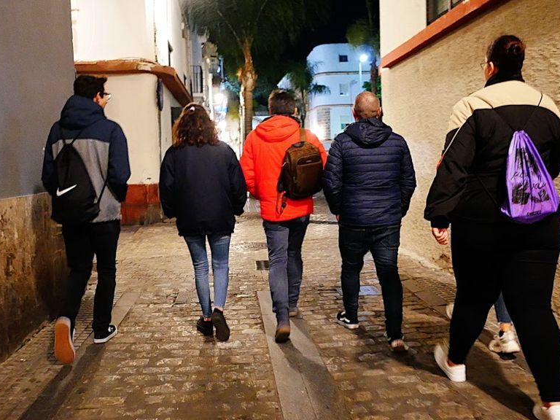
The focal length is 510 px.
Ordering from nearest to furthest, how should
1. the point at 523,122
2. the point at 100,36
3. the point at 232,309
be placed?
the point at 523,122
the point at 232,309
the point at 100,36

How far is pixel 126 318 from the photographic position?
4962mm

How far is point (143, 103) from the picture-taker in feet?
42.3

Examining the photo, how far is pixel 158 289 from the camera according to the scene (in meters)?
6.07

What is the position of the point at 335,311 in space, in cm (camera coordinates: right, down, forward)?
(53, 98, 494)

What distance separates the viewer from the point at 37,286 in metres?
4.51

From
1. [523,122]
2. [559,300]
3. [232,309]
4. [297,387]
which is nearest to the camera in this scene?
[523,122]

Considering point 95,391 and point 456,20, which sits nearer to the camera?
point 95,391

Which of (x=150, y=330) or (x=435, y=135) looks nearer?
(x=150, y=330)

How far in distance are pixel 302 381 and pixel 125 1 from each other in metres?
11.7

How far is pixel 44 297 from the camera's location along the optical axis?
4.67 metres

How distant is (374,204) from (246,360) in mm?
1493

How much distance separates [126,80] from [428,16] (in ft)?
27.6

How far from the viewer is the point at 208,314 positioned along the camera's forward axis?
445 centimetres

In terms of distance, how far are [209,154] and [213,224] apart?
55 cm

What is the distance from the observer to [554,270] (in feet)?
8.84

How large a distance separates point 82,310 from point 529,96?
4441 mm

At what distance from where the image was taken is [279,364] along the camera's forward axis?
3699 mm

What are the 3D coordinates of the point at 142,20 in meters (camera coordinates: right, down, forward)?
(-3.28, -4.55, 12.51)

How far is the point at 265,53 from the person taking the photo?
23.7 meters

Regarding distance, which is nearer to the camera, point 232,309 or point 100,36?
point 232,309

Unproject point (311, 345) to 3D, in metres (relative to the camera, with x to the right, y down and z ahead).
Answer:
(0.25, 1.07, 4.05)

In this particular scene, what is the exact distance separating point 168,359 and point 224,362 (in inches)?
16.7
